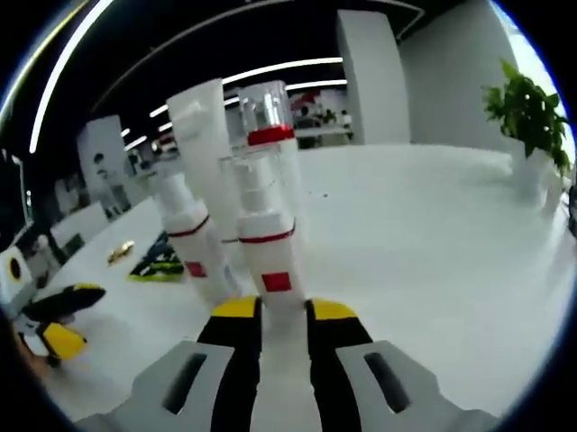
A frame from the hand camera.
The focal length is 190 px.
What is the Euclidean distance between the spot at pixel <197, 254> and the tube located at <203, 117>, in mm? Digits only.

113

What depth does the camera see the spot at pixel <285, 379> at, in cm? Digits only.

9.5

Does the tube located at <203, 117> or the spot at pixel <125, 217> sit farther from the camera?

spot at pixel <125, 217>

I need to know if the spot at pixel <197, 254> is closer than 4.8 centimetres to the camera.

No

